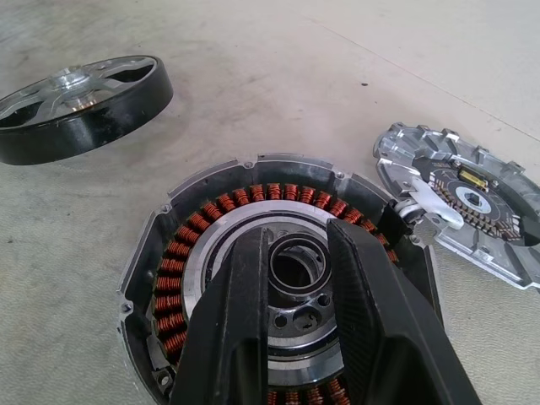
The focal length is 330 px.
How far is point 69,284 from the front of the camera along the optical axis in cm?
12.4

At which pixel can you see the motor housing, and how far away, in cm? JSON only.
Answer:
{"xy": [190, 245], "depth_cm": 11.4}

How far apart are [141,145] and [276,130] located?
0.071 meters

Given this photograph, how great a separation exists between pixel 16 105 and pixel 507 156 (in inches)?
9.48

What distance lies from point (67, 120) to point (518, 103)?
0.242 metres

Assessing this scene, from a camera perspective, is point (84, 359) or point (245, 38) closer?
point (84, 359)

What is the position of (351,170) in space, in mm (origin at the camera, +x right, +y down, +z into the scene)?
(42, -16, 165)

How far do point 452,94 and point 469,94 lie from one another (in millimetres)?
10

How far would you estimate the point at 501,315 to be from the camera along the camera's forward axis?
0.399 ft

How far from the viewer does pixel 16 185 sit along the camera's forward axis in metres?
0.153

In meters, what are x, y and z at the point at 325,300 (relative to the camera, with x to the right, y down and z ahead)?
(0.017, 0.029, 0.098)

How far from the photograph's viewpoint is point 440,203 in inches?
4.63

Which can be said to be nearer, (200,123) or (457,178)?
(457,178)

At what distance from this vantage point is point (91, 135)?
131mm

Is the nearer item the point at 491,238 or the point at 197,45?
the point at 491,238

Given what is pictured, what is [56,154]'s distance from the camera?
5.11 inches

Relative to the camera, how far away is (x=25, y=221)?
141 mm

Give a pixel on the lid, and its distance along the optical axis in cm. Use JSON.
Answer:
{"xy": [468, 207], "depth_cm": 13.1}

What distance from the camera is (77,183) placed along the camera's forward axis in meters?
0.154

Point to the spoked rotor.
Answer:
(80, 105)
